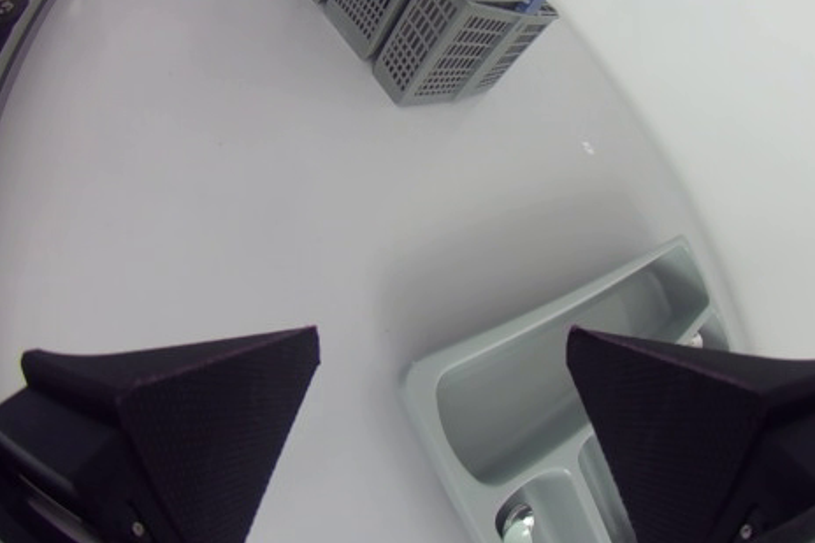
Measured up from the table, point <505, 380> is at 0.0 centimetres.
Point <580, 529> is 3.3 centimetres above the table.
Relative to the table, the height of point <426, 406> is 3.4 centimetres.
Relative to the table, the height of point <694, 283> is 4.9 centimetres.
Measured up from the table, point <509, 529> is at 1.6 centimetres.
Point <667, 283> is 1.9 centimetres above the table.
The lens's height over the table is 21.8 centimetres.
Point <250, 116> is 0.0 centimetres above the table.
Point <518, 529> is 1.6 centimetres above the table.
